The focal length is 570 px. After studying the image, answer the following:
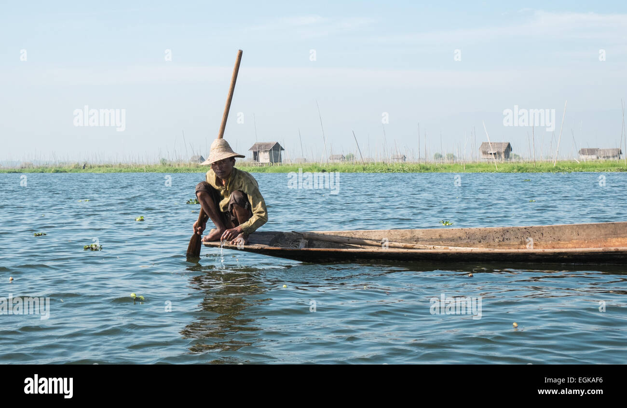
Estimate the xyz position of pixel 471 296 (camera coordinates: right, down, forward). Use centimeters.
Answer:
(161, 94, 576)

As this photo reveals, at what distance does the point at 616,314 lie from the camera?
4.99 meters

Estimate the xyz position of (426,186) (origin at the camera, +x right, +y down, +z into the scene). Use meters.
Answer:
(5.39, -0.83, 27.11)

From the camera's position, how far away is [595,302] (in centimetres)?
543

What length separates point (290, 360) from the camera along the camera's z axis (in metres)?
4.04

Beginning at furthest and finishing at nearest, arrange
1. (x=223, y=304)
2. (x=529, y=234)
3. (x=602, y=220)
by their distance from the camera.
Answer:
(x=602, y=220), (x=529, y=234), (x=223, y=304)

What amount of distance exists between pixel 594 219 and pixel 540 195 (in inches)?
307

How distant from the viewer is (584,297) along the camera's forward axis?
5621 mm

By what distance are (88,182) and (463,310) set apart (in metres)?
37.3

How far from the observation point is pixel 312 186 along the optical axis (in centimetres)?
3197

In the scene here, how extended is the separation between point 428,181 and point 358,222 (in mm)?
19930

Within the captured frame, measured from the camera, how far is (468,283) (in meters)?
6.34

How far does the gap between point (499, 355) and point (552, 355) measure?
374mm

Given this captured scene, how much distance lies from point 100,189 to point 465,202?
64.7 feet

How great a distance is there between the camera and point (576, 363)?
3.84m

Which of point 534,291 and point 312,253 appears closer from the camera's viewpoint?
point 534,291

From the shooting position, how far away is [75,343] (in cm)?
441

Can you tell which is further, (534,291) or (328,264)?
(328,264)

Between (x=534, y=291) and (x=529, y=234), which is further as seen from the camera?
(x=529, y=234)

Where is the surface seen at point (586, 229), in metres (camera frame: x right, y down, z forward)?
(3.76, 0.35, 7.81)

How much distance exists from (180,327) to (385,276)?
9.07ft

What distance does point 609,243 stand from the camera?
7734 millimetres
